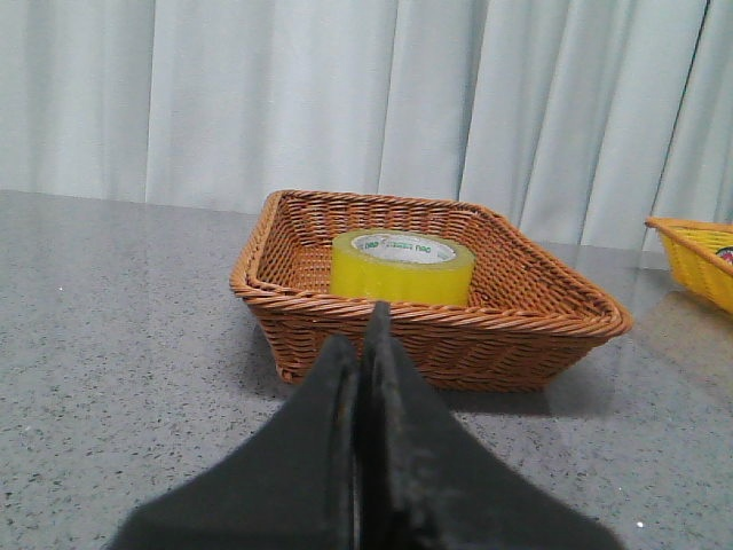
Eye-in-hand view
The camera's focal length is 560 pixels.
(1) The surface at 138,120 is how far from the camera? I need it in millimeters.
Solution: 740 mm.
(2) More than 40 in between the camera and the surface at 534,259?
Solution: No.
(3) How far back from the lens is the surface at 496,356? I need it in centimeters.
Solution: 33.5 cm.
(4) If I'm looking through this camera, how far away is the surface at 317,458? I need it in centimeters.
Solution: 7.1 cm.
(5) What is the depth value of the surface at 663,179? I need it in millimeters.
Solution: 809 mm.
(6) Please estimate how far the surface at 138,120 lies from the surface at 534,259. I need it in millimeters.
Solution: 546 mm.
